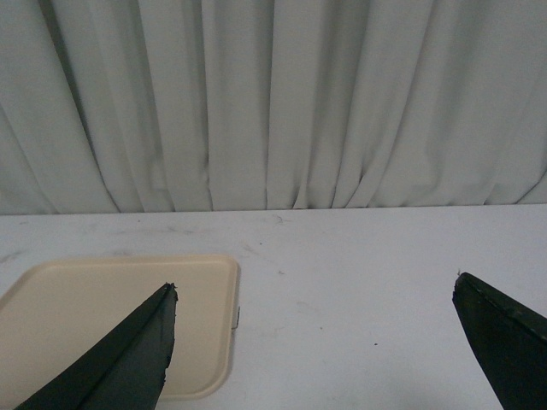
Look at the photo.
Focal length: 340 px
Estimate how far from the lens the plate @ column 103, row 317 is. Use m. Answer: About 0.425 metres
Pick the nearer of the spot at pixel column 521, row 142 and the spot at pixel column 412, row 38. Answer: The spot at pixel column 412, row 38
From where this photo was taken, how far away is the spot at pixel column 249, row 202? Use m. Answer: About 0.631 metres
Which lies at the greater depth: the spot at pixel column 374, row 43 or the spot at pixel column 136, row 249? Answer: The spot at pixel column 136, row 249
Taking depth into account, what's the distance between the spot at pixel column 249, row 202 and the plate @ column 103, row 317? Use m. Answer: About 0.304 metres
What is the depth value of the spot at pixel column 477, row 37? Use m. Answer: About 0.464 metres
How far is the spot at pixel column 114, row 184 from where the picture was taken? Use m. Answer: About 0.601 metres
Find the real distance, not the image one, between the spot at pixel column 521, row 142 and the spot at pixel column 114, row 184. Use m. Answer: About 0.695 metres
